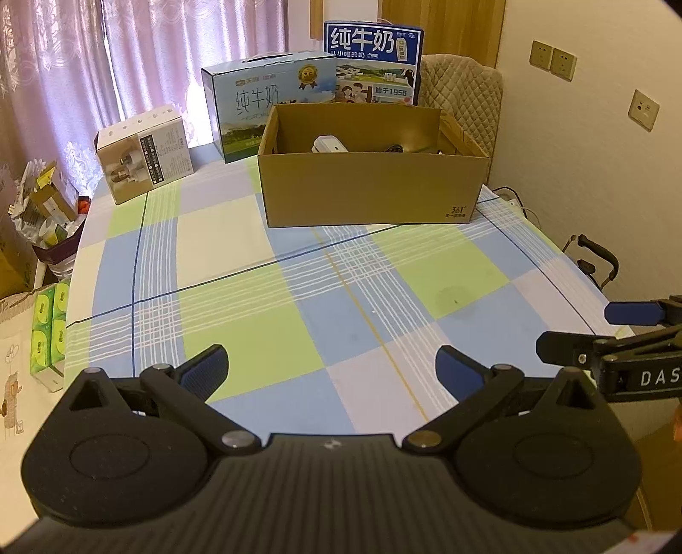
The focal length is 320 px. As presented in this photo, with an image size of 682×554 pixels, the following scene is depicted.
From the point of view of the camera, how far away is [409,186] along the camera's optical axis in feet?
1.45

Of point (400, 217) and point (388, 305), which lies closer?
point (388, 305)

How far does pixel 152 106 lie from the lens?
1190 mm

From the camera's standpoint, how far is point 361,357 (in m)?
0.34

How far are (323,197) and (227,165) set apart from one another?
0.982 ft

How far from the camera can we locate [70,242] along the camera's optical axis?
81.2cm

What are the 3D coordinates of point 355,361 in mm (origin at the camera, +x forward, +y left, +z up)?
(340, -25, -99)

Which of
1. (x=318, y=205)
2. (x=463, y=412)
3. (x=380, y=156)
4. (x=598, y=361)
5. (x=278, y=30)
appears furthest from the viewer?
(x=278, y=30)

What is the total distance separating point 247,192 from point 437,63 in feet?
2.19

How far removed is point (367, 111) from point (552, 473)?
0.62 meters

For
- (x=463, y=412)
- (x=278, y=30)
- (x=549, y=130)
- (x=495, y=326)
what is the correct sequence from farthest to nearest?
(x=278, y=30) > (x=549, y=130) > (x=495, y=326) > (x=463, y=412)

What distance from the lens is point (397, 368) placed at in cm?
33.2

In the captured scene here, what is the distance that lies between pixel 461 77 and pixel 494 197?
508mm

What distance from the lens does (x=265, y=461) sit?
0.05 meters

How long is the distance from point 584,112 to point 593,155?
133 mm

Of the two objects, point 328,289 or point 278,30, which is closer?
point 328,289

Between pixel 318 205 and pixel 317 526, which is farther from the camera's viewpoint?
pixel 318 205

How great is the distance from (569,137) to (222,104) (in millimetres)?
969

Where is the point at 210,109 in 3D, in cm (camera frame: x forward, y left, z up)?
(57.9, 26.0, 34.5)

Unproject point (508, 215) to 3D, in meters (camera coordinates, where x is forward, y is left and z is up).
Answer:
(0.528, -0.331, 0.104)

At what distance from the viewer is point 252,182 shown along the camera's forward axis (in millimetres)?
582

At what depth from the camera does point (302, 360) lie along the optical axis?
340mm

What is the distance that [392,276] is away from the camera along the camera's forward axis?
0.42 metres
